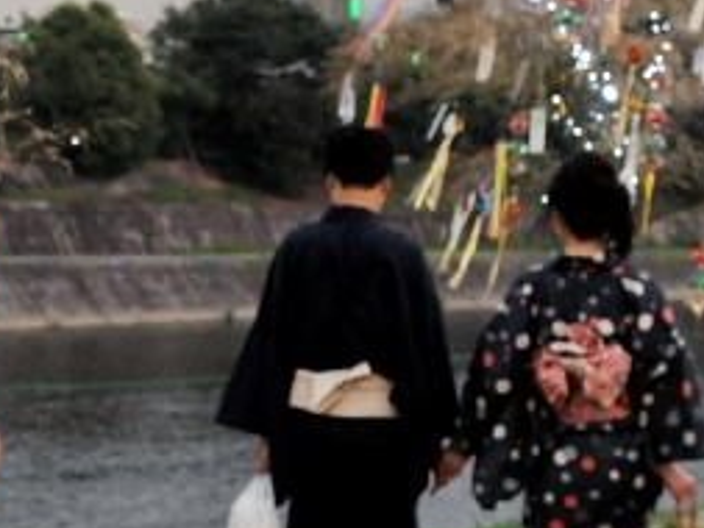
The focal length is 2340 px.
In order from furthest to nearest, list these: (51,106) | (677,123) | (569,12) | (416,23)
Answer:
(51,106)
(416,23)
(677,123)
(569,12)

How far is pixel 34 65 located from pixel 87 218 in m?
3.03

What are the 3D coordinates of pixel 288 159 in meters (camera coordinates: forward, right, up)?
(50.40, -1.37, 2.24)

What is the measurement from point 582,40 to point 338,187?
35.9 feet

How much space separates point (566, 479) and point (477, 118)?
986 inches

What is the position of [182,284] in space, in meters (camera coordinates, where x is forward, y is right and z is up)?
(39.94, -2.89, -0.36)

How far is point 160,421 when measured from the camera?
21388 millimetres

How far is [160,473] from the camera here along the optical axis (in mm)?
17621

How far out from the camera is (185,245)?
44862mm

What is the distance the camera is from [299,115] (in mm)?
50030

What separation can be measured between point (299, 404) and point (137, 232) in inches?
1513

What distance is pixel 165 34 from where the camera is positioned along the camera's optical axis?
53.7m

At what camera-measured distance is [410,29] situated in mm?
31390

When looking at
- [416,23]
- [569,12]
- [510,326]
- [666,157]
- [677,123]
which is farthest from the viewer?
[416,23]

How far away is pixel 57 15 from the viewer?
148 feet

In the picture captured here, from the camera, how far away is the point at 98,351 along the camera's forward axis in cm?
3165

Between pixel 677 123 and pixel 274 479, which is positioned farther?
pixel 677 123

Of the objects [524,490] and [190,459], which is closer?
[524,490]

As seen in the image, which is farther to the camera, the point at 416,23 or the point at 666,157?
the point at 416,23

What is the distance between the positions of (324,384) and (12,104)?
30418mm

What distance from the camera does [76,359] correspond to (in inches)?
1175

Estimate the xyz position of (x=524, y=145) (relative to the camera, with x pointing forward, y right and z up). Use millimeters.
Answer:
(17912, 1300, 897)

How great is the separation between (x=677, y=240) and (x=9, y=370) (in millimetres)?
22095
